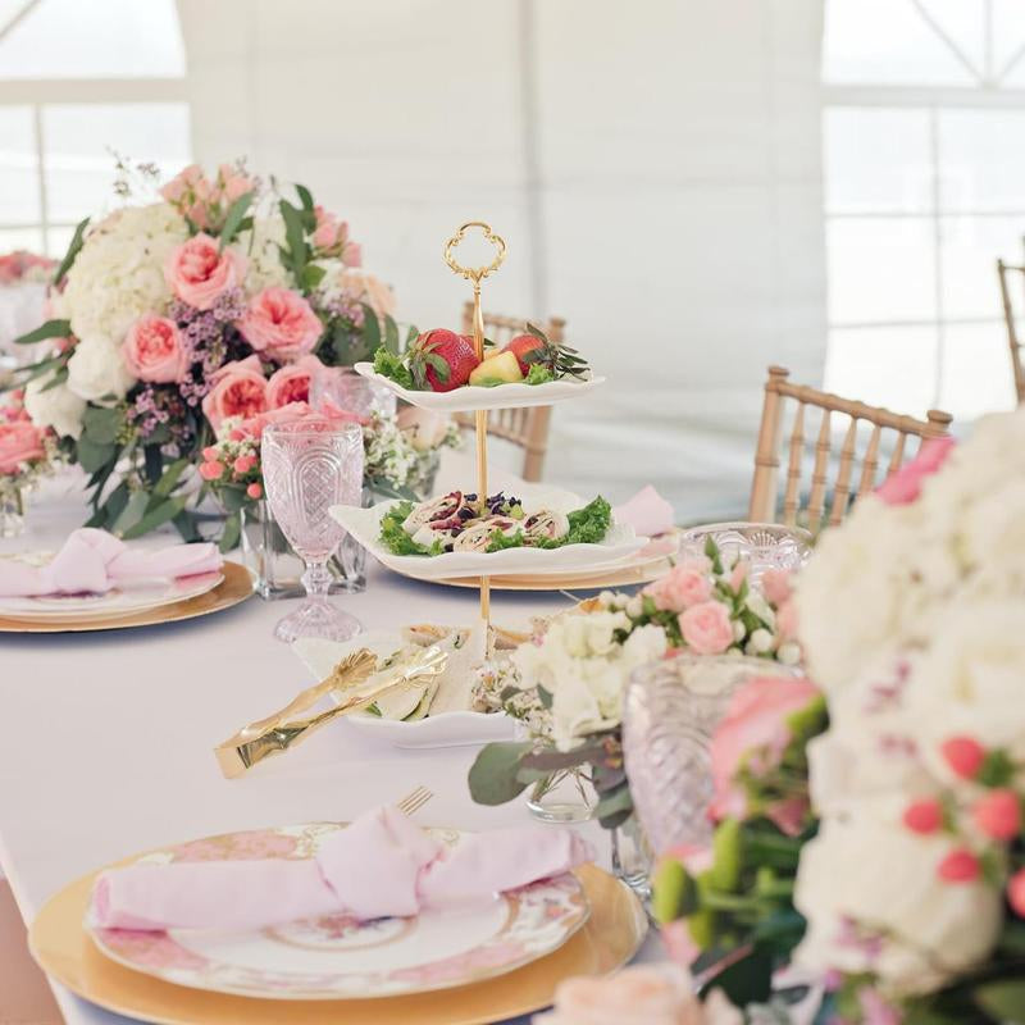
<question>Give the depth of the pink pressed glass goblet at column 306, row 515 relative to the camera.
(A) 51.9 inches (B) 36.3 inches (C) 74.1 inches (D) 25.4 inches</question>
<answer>C</answer>
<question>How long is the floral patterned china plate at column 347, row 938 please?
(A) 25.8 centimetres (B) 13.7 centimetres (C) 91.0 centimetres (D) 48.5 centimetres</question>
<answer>A</answer>
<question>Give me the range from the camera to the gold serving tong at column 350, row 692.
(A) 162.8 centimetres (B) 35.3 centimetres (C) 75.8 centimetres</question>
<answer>A</answer>
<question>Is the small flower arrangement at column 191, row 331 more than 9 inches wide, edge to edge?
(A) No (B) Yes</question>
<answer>B</answer>
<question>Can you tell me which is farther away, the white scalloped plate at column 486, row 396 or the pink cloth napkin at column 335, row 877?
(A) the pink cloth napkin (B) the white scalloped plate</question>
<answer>B</answer>
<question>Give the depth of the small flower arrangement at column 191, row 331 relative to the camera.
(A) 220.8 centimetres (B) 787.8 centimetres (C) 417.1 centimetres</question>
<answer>A</answer>
